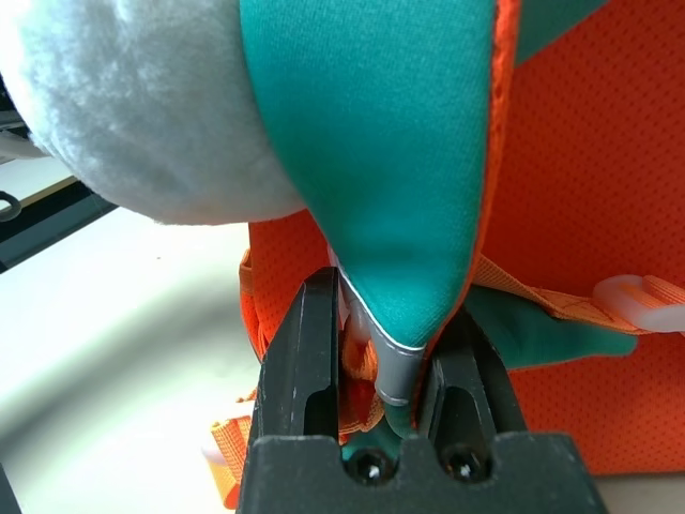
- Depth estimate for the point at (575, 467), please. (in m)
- 0.060 m
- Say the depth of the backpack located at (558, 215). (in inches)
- 5.1 in
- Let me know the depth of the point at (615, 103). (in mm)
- 116 mm
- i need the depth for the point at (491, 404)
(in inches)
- 3.0 in
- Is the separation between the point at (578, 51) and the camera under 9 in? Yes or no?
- yes
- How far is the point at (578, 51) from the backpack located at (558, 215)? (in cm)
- 4.6 cm
